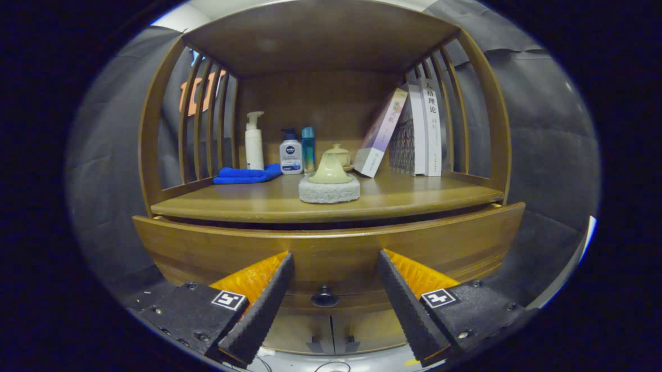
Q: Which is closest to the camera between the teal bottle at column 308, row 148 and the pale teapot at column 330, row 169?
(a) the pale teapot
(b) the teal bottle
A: a
